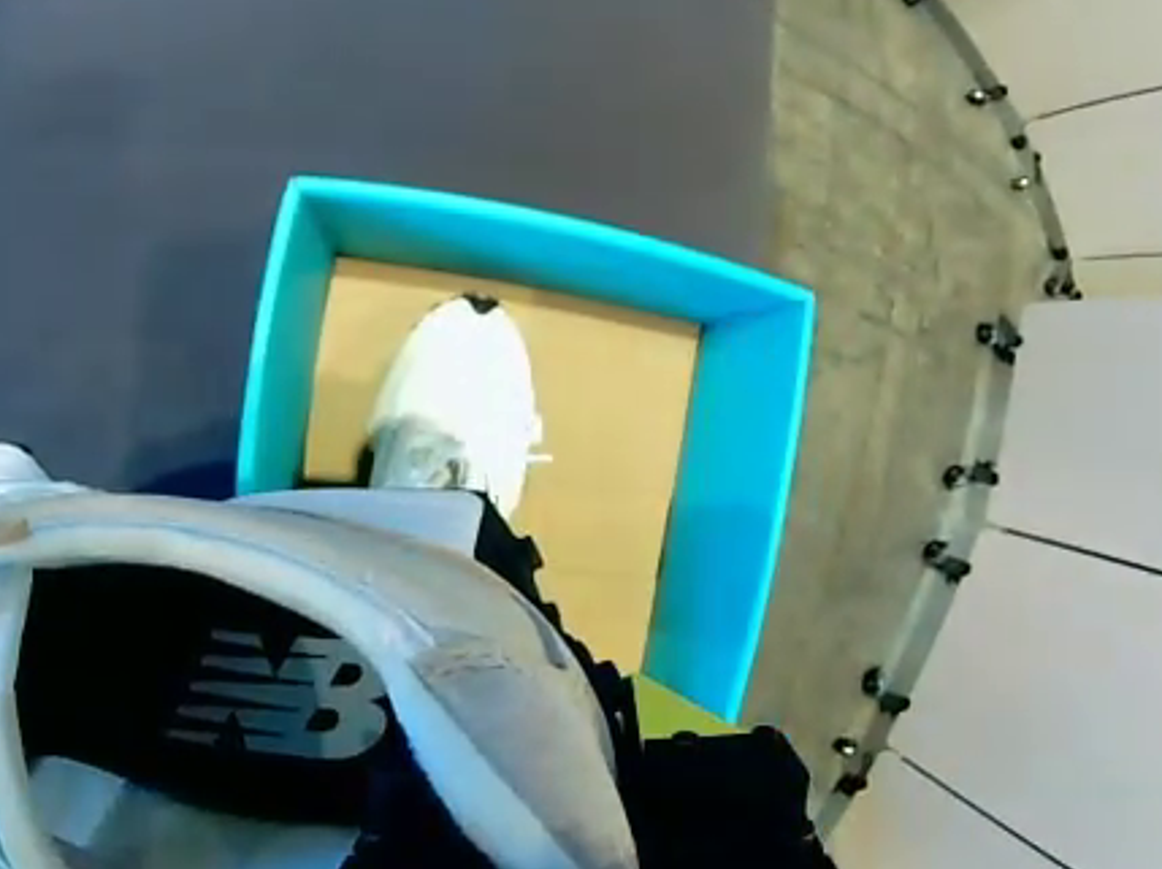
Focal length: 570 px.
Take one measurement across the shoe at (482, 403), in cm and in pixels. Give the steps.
Actual span ≈ 9.9 cm
Edge pixels: (384, 380), (537, 417)
Span in the image = √((537 − 384)² + (417 − 380)²) = 157 px
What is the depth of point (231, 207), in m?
0.33
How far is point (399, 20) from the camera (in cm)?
33.7
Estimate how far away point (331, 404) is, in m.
0.37
